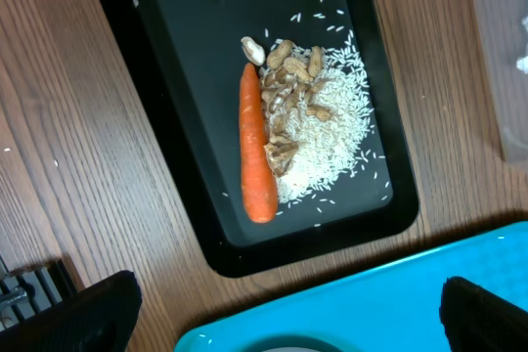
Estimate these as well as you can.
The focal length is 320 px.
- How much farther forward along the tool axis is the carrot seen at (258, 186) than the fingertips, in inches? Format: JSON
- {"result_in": 6.5}
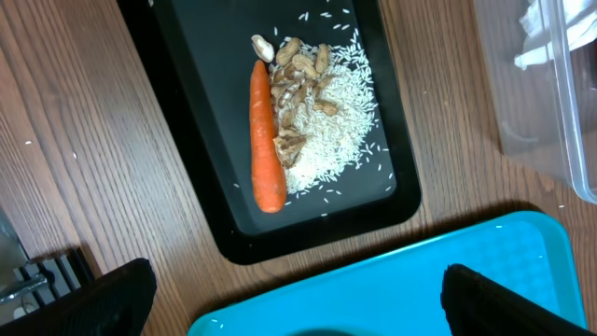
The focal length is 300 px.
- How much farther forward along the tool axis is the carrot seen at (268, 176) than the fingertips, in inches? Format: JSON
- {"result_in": 6.6}
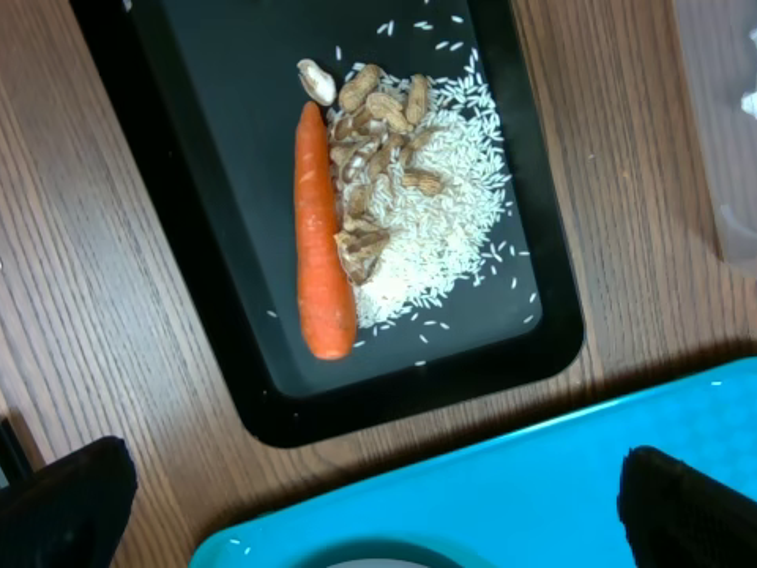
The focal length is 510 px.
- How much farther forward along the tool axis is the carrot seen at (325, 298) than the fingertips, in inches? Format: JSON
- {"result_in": 6.6}
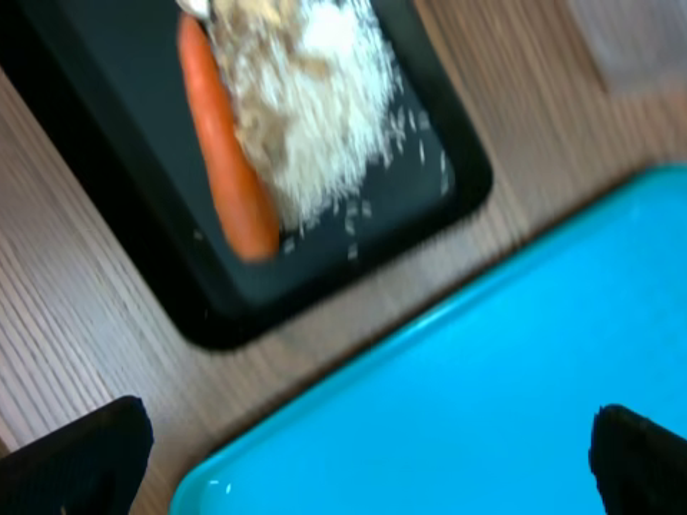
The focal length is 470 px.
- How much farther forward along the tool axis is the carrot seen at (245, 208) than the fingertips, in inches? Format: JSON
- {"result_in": 6.4}
